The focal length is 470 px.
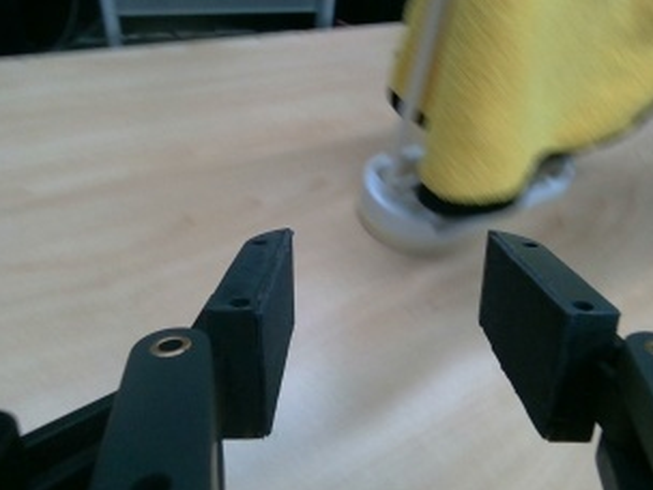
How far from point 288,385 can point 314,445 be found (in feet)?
0.093

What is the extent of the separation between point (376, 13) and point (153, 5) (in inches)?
46.92

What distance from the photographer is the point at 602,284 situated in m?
0.273

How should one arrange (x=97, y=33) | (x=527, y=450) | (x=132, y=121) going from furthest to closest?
(x=97, y=33)
(x=132, y=121)
(x=527, y=450)

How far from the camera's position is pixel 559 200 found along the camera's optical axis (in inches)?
12.98

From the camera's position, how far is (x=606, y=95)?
237 millimetres

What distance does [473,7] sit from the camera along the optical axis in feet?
0.608

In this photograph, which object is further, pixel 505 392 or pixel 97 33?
pixel 97 33

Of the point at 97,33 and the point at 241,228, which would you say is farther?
the point at 97,33

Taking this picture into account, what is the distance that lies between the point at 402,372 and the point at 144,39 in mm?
2064

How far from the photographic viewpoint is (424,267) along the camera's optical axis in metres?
0.266

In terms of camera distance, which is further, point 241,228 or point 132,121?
point 132,121

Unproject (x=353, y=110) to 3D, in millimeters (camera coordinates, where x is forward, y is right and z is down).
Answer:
(387, 23, -112)

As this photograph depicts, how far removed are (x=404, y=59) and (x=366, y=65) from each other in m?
0.245

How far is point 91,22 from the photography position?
169.1 centimetres

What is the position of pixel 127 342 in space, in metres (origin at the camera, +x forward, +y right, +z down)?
(0.210, -0.088, 0.043)

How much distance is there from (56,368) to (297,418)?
103 mm

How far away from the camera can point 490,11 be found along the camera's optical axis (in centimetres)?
18.4

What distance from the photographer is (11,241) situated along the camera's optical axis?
0.244 metres

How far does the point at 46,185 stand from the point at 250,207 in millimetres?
119

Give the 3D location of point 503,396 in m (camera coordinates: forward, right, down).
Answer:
(0.211, 0.082, 0.070)

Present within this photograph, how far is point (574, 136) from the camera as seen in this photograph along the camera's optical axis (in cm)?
24.4

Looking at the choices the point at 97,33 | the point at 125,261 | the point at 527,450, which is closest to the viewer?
the point at 527,450
